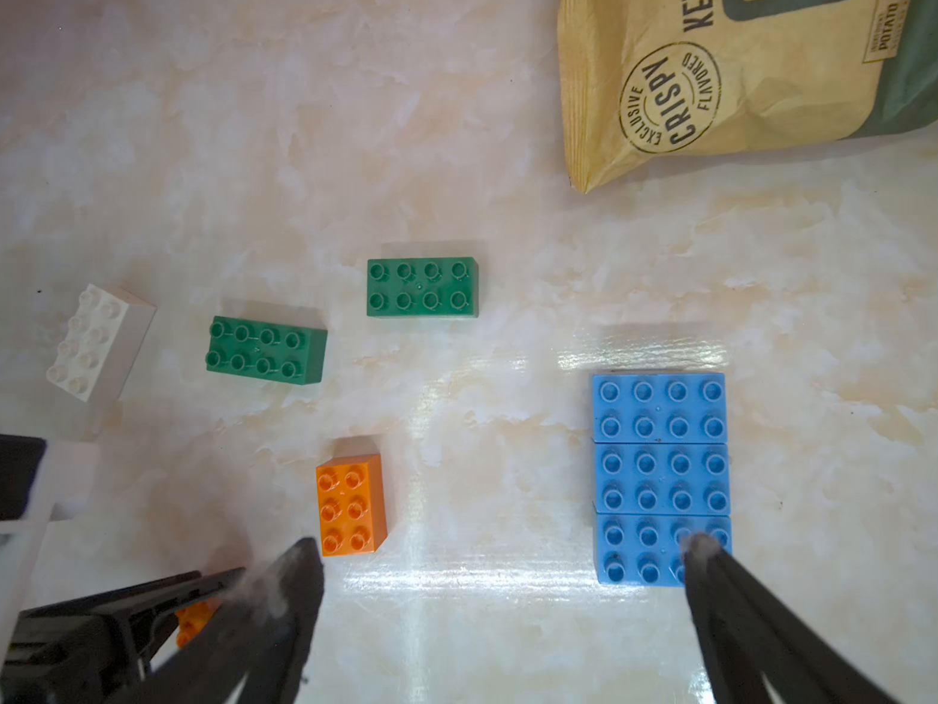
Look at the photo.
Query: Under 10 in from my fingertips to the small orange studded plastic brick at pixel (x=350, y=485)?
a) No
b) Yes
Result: b
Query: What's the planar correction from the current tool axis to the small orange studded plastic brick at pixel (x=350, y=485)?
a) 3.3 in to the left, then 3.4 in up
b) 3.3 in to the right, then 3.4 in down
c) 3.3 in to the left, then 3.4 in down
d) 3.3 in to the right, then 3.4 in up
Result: c
